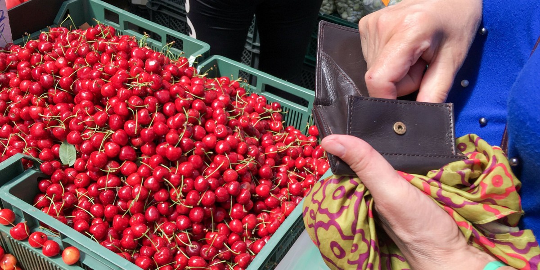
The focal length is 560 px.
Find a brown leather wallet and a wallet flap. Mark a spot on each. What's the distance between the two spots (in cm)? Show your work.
Brown leather wallet: pixel (376, 116), depth ≈ 36.8 cm
Wallet flap: pixel (402, 125), depth ≈ 37.2 cm
Difference across the image ≈ 1.9 cm
Depth difference = 37.2 − 36.8 = 0.4 cm
Straight-line distance = √(difference across the image² + depth difference²) = √(1.9² + 0.4²) = 1.9 cm
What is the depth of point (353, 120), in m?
0.37
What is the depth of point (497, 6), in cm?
41.3
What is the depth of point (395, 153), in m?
0.37
